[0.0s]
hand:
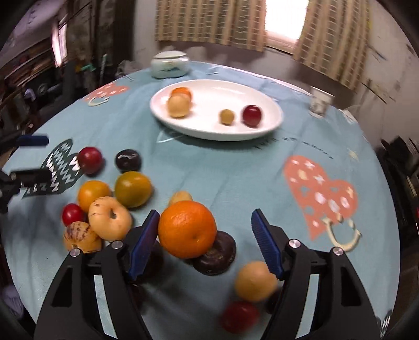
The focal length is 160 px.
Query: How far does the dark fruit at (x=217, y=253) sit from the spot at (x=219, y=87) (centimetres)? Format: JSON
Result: {"result_cm": 37.3}
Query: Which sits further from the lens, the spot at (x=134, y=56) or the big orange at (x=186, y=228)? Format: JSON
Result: {"result": "spot at (x=134, y=56)"}
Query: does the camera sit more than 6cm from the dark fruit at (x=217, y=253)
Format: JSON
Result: {"result": true}
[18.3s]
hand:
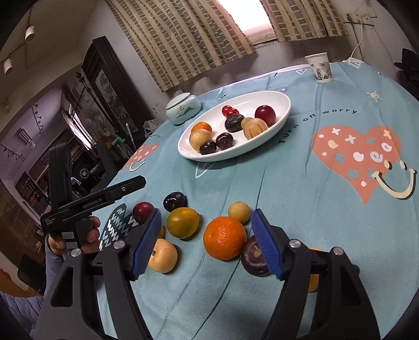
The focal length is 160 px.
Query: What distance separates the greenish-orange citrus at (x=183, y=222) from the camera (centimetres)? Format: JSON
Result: {"result_cm": 17.9}
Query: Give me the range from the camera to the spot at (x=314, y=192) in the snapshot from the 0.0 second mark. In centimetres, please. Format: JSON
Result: {"result_cm": 19.3}
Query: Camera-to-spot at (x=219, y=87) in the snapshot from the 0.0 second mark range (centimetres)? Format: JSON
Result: {"result_cm": 36.9}
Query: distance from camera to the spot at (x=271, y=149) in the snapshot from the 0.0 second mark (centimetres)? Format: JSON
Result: {"result_cm": 24.7}
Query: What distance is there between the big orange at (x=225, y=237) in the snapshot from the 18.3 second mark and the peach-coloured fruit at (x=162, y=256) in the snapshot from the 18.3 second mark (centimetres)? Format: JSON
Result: {"result_cm": 7.7}
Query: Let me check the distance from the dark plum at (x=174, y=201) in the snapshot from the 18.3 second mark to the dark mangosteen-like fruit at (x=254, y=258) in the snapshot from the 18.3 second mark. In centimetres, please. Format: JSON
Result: {"result_cm": 14.4}
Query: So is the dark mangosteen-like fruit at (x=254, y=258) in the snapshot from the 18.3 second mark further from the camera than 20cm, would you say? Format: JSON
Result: {"result": false}
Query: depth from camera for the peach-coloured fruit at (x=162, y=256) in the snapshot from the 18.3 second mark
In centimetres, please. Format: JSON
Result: {"result_cm": 15.7}
